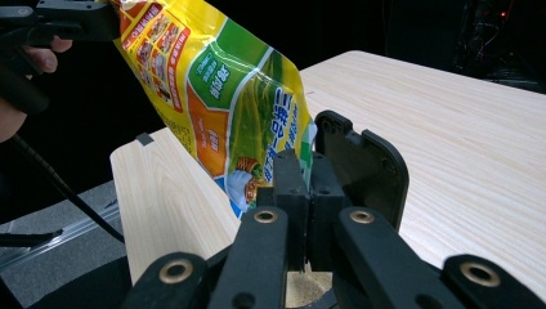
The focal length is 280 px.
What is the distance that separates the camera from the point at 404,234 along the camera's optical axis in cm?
26.5

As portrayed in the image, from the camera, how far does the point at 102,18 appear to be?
19.2cm

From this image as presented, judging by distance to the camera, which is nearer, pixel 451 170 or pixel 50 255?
pixel 451 170

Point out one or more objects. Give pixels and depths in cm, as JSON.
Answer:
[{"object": "container", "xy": [213, 94], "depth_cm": 14.3}]

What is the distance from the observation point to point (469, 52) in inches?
59.07

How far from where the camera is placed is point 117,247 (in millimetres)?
1124

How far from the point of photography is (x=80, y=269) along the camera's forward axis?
106.8 centimetres

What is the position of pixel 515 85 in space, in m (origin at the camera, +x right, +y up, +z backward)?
(1.288, 0.363, -1.472)

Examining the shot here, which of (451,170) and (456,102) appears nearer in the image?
(451,170)

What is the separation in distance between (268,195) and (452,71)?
1.73m

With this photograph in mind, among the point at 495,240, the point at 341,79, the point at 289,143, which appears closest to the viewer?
the point at 289,143

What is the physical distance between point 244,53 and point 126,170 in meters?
0.39

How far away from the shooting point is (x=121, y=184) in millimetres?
414

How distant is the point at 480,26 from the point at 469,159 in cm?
168.9

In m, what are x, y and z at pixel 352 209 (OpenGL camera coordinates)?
(0.021, -0.015, -0.074)

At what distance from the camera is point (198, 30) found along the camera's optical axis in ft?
0.47

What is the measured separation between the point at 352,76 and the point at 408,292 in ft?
1.84

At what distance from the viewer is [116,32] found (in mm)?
199
